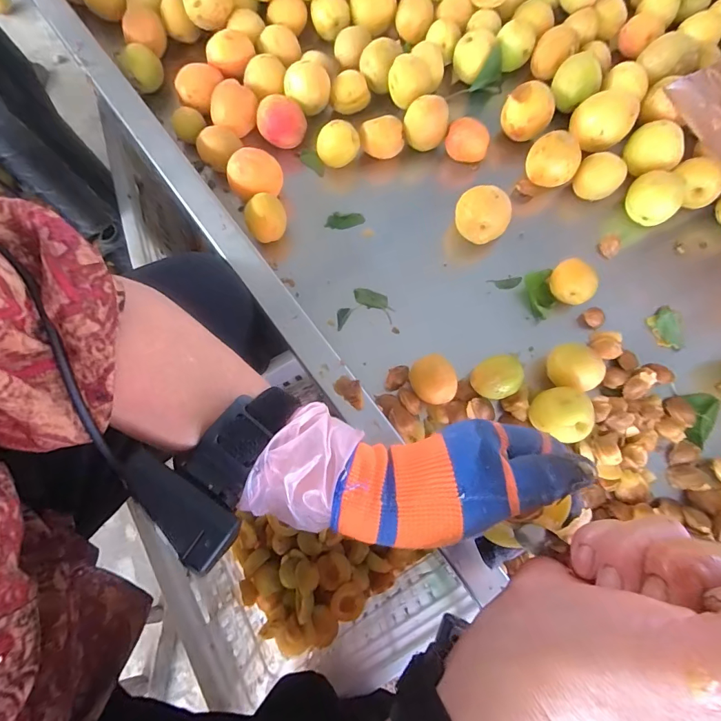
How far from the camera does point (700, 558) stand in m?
0.16

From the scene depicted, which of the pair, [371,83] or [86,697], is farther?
[371,83]

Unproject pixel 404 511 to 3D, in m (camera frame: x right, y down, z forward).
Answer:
(0.022, 0.075, 0.201)

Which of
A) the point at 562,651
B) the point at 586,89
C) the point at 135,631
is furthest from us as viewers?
the point at 586,89

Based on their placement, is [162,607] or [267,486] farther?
[162,607]

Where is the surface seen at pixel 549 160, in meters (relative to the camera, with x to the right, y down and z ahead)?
(0.175, -0.185, 0.371)

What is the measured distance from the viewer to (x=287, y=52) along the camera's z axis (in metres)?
0.43

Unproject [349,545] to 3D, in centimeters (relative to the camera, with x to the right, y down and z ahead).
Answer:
(-1.5, 26.2, 56.9)

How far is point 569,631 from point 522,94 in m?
0.43

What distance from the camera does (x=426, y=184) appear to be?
0.42m

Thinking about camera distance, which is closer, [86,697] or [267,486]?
[267,486]

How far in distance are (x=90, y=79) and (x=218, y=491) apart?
0.43 meters

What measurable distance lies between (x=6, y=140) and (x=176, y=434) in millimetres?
405

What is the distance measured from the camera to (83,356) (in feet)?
0.66

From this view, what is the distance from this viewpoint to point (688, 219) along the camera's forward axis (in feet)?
1.33

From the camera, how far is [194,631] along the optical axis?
1.393 feet

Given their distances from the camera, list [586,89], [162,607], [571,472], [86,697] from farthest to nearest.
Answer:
[162,607], [586,89], [86,697], [571,472]

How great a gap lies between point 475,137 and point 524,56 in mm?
125

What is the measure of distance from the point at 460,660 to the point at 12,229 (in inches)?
11.87

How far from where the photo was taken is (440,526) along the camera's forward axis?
20.0 centimetres

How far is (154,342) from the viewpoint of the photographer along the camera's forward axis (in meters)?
0.22

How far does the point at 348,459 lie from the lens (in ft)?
0.70

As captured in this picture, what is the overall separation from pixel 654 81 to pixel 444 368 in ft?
1.22
